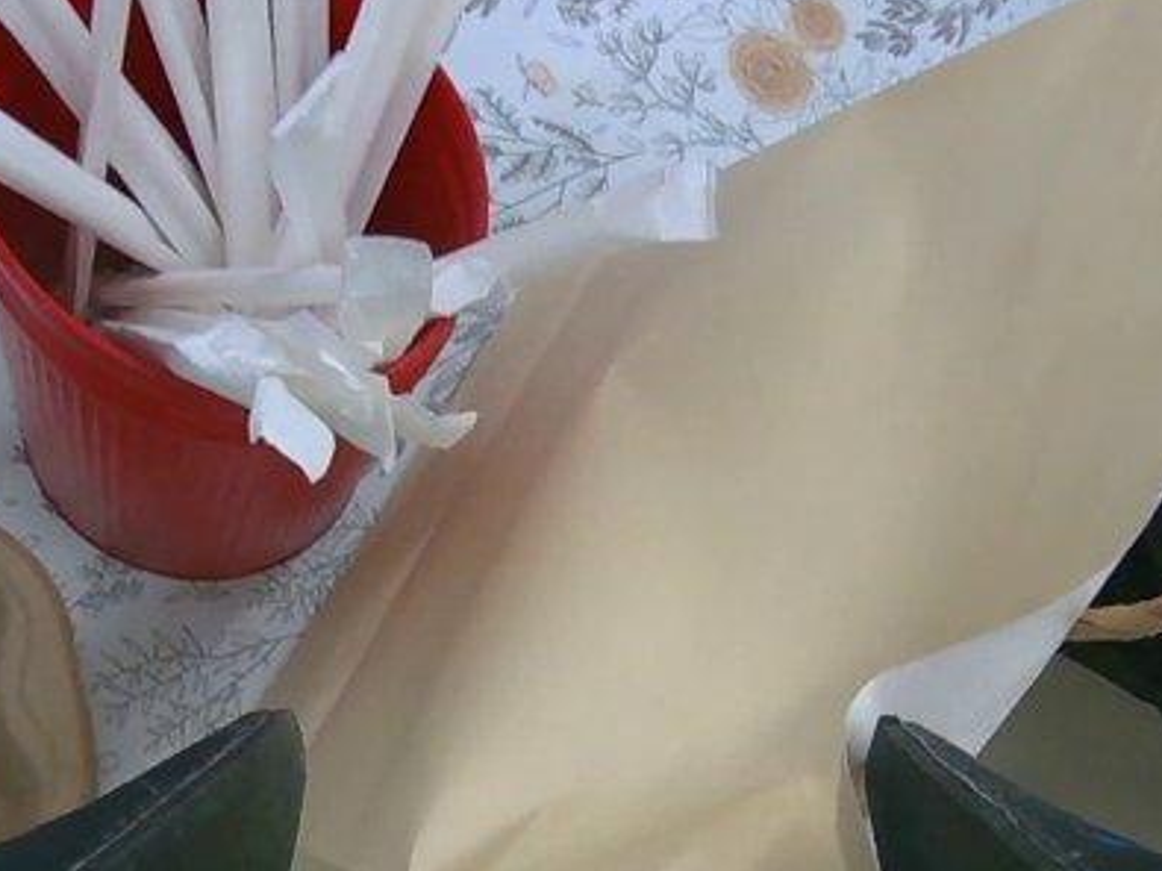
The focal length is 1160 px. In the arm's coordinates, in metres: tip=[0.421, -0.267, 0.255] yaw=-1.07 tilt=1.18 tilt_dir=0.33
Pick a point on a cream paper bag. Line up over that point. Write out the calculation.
Cream paper bag: at (848, 439)
Spot straight below the gripper: (310, 847)
Offset right in the image: about 0.051 m
Offset up in the image: about 0.056 m
Image right, in the arm's axes = (cos(yaw), sin(yaw)) = (cos(-1.07), sin(-1.07)) = (0.480, -0.877)
Image up, in the arm's axes = (-sin(yaw), cos(yaw)) = (0.877, 0.480)
Move = offset right * image right + offset up * image up = 0.051 * (0.480, -0.877) + 0.056 * (0.877, 0.480) = (0.074, -0.018) m
Goal = tip + move = (0.421, -0.267) + (0.074, -0.018) = (0.495, -0.285) m
Length of the move = sqrt(0.074^2 + (-0.018)^2) = 0.076 m
Already lined up (within 0.02 m)? 0.076 >= 0.02, so no
